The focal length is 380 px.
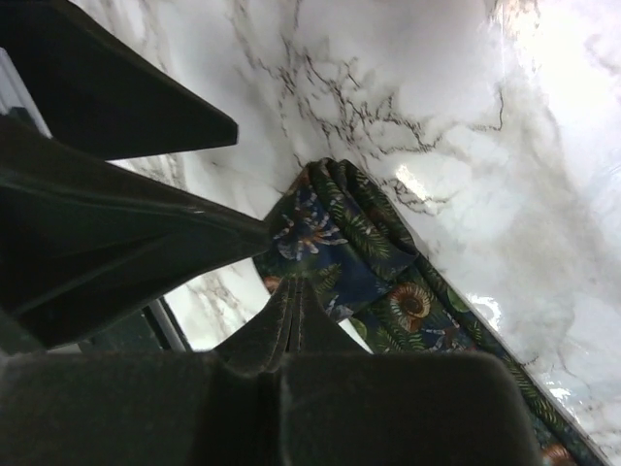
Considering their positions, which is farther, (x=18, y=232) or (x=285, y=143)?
(x=285, y=143)

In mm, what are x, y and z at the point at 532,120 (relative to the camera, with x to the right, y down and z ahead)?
(83, -43, 143)

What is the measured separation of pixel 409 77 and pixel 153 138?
11.6 centimetres

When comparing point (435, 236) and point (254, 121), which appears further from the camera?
point (254, 121)

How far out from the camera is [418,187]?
171 millimetres

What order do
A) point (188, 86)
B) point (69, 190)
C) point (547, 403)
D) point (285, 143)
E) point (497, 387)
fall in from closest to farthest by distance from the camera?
point (497, 387) < point (69, 190) < point (547, 403) < point (285, 143) < point (188, 86)

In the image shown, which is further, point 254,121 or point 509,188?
point 254,121

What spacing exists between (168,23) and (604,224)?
24.8 centimetres

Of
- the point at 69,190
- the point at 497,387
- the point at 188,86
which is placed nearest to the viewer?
the point at 497,387

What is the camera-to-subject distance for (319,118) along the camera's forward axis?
0.19 m

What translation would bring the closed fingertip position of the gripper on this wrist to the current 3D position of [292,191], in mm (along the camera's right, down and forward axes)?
(-3, -39, 20)

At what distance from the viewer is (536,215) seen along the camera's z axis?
14.9cm

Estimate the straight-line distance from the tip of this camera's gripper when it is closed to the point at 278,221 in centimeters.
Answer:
3.4

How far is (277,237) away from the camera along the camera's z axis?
170 millimetres

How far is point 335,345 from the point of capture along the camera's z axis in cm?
8.3

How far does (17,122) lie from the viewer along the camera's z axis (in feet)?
0.28

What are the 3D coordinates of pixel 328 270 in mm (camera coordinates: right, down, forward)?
(6, 15, 160)

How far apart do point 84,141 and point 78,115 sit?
1.3 cm

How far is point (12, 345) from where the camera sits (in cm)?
10.9

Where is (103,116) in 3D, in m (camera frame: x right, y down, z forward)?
(-0.087, -0.049, 0.156)

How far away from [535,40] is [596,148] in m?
0.04

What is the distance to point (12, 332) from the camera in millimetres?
104

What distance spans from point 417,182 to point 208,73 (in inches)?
5.43

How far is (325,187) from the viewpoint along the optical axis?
157 millimetres

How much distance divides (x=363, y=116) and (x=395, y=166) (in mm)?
28

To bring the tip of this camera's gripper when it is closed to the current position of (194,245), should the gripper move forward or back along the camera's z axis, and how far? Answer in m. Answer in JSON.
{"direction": "back", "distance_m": 0.023}

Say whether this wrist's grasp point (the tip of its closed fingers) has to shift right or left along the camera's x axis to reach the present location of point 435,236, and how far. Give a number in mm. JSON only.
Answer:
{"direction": "right", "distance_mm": 61}
